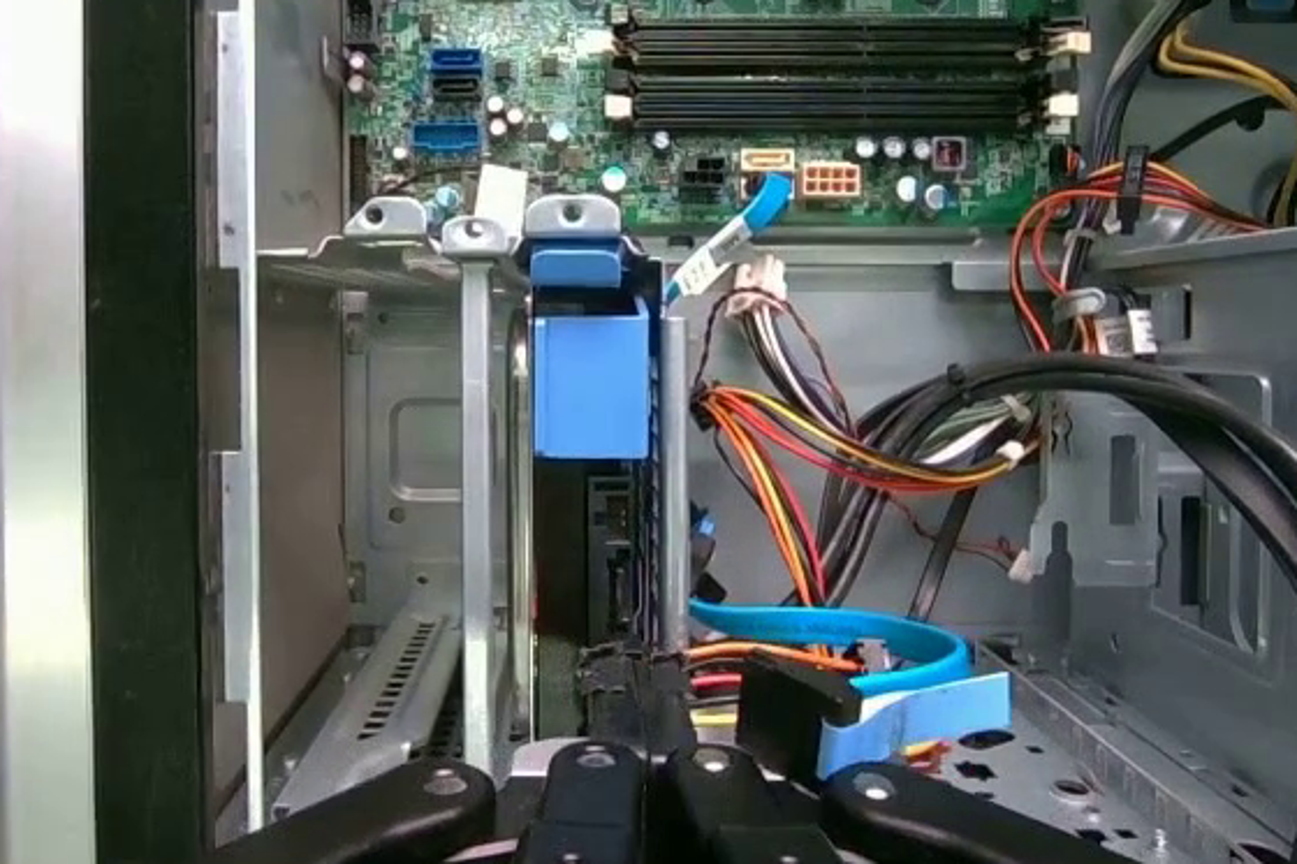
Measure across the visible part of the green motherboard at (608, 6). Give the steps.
Actual size ≈ 24.3 cm
Edges: (348, 6), (1075, 6)
Apparent size = 1075 - 348 = 727 px
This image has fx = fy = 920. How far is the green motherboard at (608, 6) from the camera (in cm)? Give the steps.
Depth = focal length × actual size / apparent size = 920 × 24.3 / 727 = 30.8 cm
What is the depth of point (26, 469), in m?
0.33
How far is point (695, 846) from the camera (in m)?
0.10
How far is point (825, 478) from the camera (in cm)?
30.4
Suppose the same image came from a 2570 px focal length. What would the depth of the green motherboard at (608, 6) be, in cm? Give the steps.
Depth = focal length × actual size / apparent size = 2570 × 24.3 / 727 = 85.9 cm
